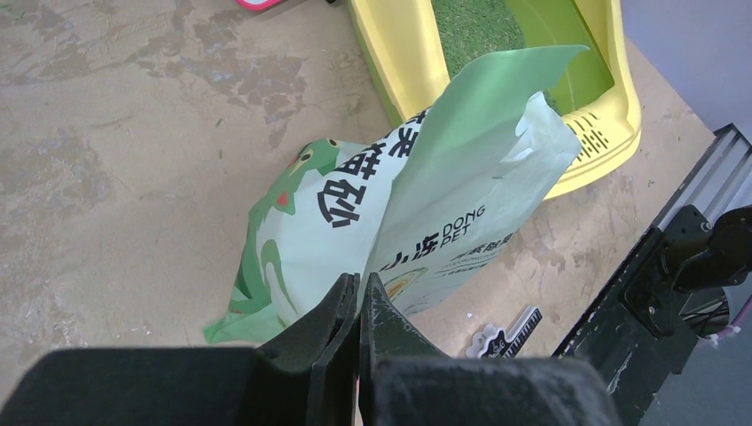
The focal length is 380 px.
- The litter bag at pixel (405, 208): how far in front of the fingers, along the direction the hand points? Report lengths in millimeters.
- 13 mm.
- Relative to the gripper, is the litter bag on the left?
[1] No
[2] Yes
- 1
